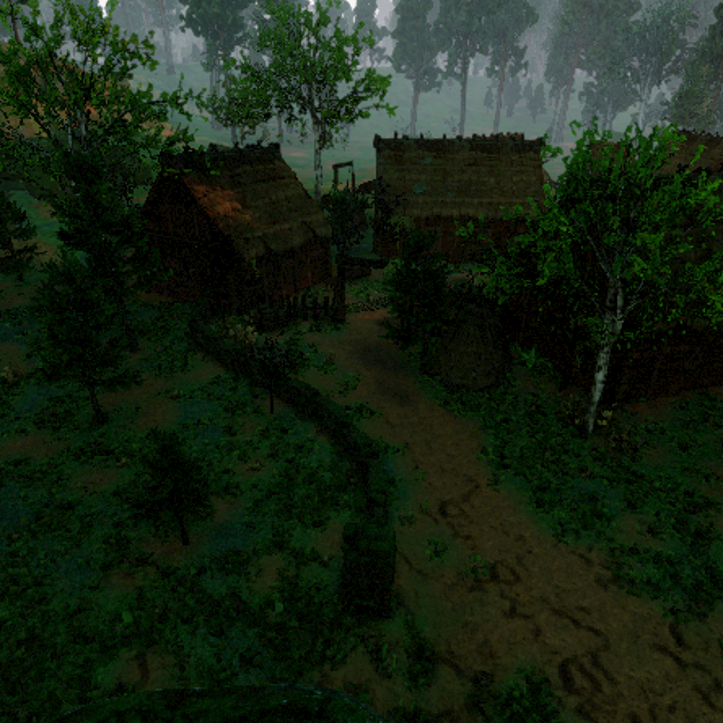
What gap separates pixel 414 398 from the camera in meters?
21.5

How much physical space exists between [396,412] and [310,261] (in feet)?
50.1

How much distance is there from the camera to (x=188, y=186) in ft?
88.9

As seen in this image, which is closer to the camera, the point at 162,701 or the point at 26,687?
the point at 162,701

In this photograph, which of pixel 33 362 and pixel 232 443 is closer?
pixel 232 443

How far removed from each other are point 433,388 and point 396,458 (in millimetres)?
5198

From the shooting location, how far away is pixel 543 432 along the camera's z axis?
18.9 meters

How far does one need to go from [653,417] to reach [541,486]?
6.62m

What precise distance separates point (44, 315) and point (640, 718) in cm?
2000

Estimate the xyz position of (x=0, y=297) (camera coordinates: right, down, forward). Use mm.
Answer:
(-21322, -3739, 31423)

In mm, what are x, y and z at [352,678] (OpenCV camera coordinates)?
(-177, 6600, 10551)

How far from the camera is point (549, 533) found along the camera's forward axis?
14562 millimetres

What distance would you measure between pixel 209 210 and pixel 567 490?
852 inches

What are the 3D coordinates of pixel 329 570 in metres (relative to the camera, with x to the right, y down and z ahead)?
(-0.81, 5.46, 13.32)

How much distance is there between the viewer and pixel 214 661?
11.1 meters

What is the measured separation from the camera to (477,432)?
755 inches

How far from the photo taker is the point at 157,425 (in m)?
19.2

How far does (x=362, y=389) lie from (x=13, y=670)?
1457 centimetres

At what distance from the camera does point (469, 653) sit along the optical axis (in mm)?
11695

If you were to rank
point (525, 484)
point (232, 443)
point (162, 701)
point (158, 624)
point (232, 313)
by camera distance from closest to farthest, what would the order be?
point (162, 701) → point (158, 624) → point (525, 484) → point (232, 443) → point (232, 313)

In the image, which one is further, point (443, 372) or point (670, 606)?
point (443, 372)

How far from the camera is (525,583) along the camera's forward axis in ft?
42.7

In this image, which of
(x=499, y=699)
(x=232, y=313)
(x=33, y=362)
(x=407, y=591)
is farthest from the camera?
(x=232, y=313)
